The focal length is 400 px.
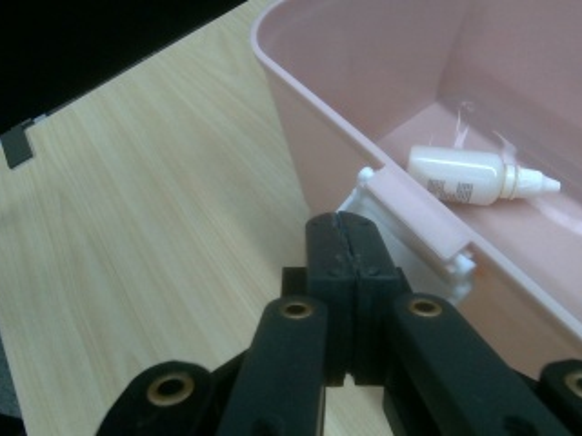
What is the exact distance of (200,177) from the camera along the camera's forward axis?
0.291 meters

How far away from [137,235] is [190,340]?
3.43 inches

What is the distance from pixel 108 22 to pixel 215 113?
0.664ft

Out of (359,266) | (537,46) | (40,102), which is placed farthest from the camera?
(40,102)

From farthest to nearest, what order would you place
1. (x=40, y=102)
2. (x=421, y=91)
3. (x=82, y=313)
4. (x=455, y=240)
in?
(x=40, y=102) > (x=421, y=91) > (x=82, y=313) > (x=455, y=240)

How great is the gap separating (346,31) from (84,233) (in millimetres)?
222

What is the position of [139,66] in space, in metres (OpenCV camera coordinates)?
(-0.138, -0.139, 0.363)

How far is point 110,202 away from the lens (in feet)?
0.965

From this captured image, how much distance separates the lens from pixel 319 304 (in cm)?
7.0

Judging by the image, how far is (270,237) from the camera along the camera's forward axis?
257 millimetres

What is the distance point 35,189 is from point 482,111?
341 mm

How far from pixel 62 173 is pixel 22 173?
37mm

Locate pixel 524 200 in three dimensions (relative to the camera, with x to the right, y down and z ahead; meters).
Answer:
(0.143, -0.011, 0.237)

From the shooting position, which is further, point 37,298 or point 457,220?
point 37,298

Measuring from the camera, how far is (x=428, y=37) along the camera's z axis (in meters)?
0.234

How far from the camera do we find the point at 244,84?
0.328 m

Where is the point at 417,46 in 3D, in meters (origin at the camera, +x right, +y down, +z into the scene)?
(0.076, -0.104, 0.236)

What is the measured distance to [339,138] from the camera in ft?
0.434

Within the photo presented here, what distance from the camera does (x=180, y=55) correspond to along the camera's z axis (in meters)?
0.361

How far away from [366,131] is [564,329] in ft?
0.661

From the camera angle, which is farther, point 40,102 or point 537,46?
point 40,102

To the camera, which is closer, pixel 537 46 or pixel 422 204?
pixel 422 204

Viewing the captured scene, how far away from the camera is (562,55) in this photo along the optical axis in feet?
0.703
